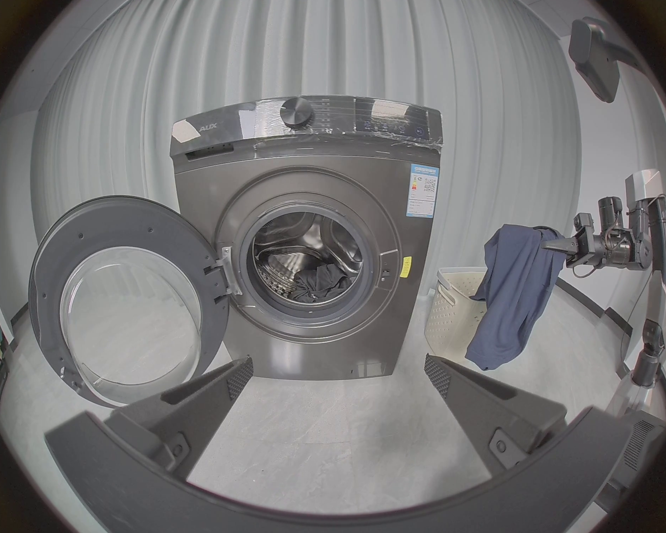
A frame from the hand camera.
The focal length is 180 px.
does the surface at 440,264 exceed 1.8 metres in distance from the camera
No

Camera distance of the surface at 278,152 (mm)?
307 millimetres

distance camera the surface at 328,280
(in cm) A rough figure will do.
65 centimetres

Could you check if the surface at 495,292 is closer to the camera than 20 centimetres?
No

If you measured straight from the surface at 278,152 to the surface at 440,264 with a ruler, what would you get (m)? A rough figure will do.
1.12 metres

